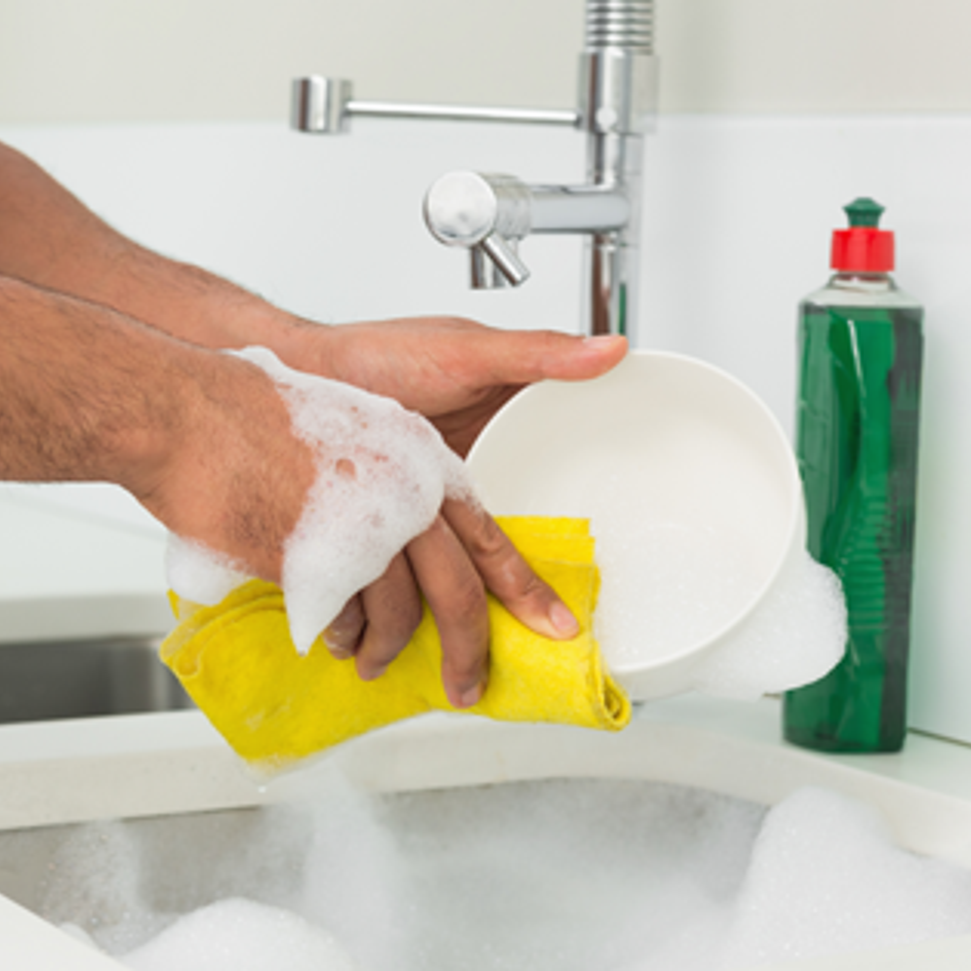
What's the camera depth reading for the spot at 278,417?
39.3 inches
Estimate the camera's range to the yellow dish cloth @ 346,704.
42.4 inches
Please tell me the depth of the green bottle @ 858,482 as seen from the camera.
46.0 inches
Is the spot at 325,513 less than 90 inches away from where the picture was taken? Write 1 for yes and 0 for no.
1
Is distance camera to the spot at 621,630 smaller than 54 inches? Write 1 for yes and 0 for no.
1
